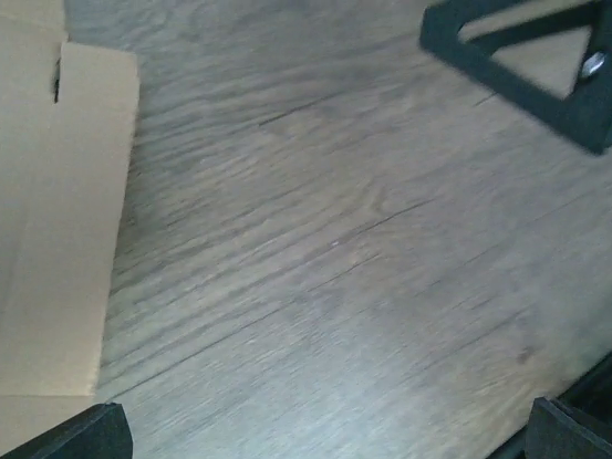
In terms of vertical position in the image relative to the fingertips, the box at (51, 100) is further up.
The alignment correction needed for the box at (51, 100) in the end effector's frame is 174 millimetres to the left and 55 millimetres up.
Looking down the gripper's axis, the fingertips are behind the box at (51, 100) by 220 millimetres.
